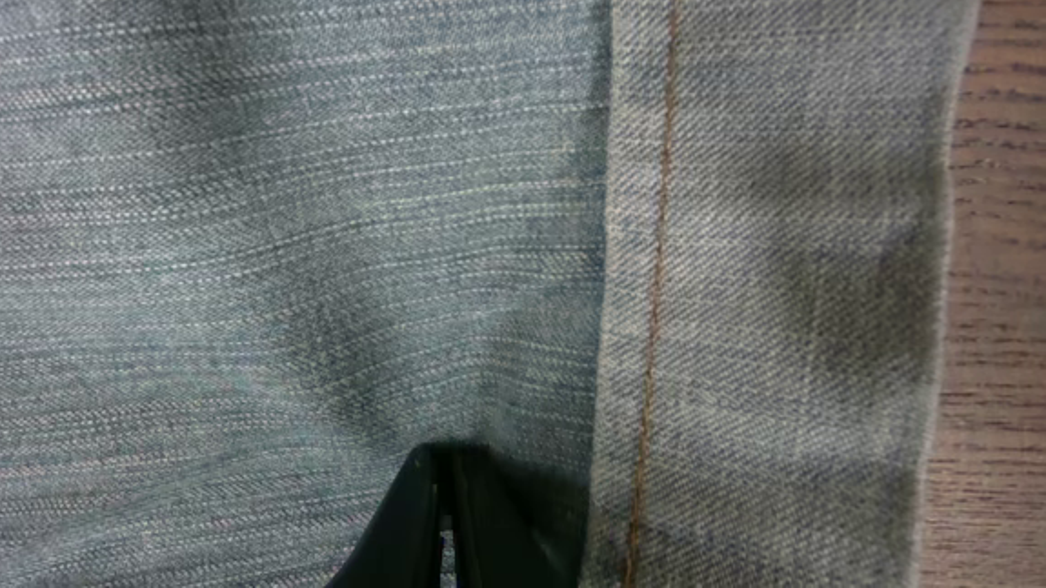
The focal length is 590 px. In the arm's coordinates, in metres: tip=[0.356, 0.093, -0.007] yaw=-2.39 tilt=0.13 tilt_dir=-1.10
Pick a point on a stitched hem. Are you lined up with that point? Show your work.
Stitched hem: at (664, 206)
Spot straight below the gripper: (456, 461)
Gap right in the image ≈ 0.029 m
Gap up in the image ≈ 0.044 m
Image right, in the arm's axes = (cos(yaw), sin(yaw)) = (cos(-2.39), sin(-2.39)) = (-0.731, -0.683)
Image up, in the arm's axes = (-sin(yaw), cos(yaw)) = (0.683, -0.731)
Move = gap right × image right + gap up × image up = 0.029 × (-0.731, -0.683) + 0.044 × (0.683, -0.731) = (0.009, -0.052) m
Goal = tip + move = (0.356, 0.093) + (0.009, -0.052) = (0.365, 0.041) m
Distance to move = √(0.009² + (-0.052)²) = 0.053 m
Lined up (within 0.02 m)? 0.053 ≥ 0.02, so no
